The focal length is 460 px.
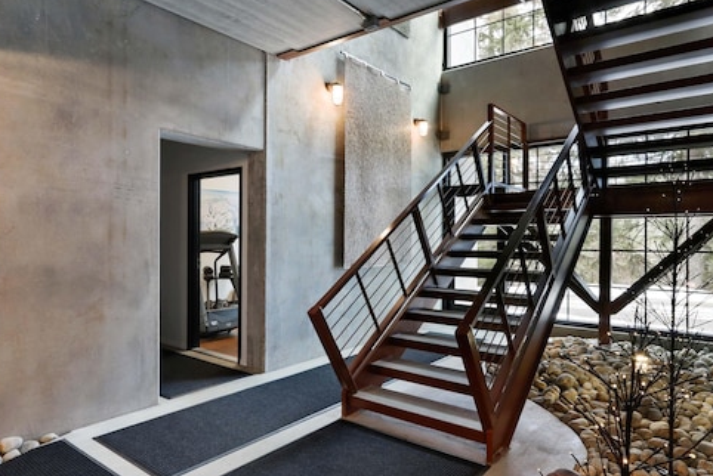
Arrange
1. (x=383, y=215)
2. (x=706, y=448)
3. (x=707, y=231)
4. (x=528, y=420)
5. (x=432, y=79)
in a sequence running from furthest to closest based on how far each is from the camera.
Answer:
(x=432, y=79), (x=383, y=215), (x=707, y=231), (x=528, y=420), (x=706, y=448)

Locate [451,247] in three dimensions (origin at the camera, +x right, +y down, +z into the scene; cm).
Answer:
(96, 10, 463)

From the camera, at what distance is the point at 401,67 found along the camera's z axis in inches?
262

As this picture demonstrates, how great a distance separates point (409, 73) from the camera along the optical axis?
682 cm

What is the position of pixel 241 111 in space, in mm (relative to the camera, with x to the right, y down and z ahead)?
(-1116, -1228, 4528)

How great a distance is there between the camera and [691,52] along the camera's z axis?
3201 millimetres

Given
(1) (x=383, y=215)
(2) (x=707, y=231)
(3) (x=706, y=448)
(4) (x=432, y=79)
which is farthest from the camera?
(4) (x=432, y=79)

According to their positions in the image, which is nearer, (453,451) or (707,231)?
(453,451)

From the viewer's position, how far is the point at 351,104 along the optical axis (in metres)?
5.67

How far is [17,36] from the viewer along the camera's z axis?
310 cm

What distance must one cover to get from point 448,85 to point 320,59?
290 cm

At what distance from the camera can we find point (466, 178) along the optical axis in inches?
277

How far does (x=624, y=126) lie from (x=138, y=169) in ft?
13.6

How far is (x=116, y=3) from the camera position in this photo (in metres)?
3.60

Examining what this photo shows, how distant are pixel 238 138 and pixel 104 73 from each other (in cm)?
127

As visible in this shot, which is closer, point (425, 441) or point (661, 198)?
point (425, 441)

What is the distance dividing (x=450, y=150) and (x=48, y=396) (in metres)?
6.25

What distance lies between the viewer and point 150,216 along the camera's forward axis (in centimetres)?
383

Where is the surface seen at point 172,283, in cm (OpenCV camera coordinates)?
(-226, 56, 567)

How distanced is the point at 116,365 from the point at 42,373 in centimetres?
50

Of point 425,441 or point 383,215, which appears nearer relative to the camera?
point 425,441

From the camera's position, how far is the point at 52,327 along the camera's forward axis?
3.26 meters

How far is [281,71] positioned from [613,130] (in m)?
3.31
